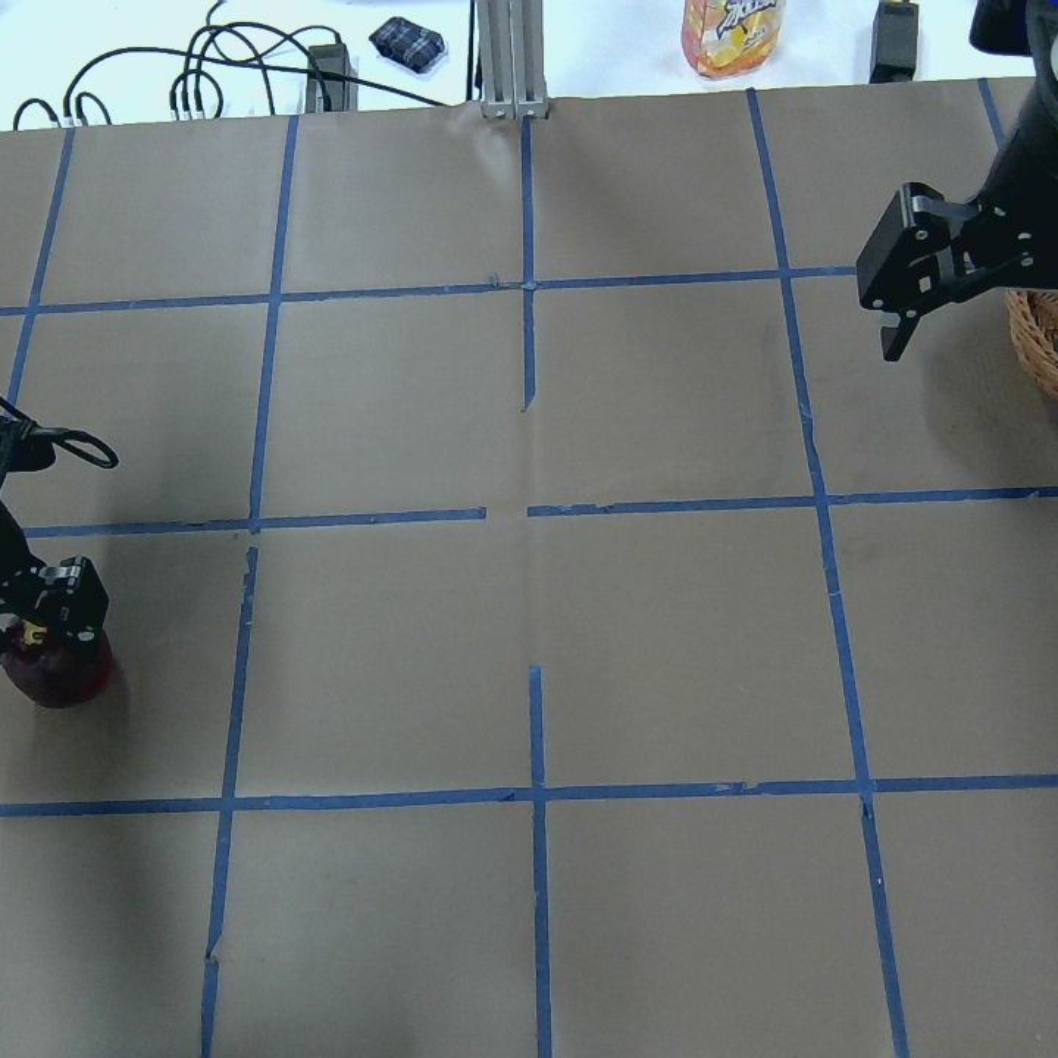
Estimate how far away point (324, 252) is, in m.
1.011
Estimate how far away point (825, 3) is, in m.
1.222
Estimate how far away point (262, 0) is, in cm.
128.6
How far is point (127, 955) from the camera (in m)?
0.752
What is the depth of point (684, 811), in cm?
77.5
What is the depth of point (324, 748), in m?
0.805
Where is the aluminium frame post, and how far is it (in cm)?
(513, 83), 102.7 cm
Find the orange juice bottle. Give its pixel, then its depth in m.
(720, 38), 1.143 m
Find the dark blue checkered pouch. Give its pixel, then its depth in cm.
(412, 46), 120.6 cm
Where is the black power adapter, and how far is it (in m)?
(895, 27), 1.161 m
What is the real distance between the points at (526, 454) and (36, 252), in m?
0.554
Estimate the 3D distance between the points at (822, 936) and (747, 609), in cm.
25.0
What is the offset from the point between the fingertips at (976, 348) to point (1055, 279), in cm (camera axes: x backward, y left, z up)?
7.0, -0.5, 2.0
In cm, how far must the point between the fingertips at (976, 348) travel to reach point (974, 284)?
7.8
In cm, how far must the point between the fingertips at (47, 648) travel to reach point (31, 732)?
8.4
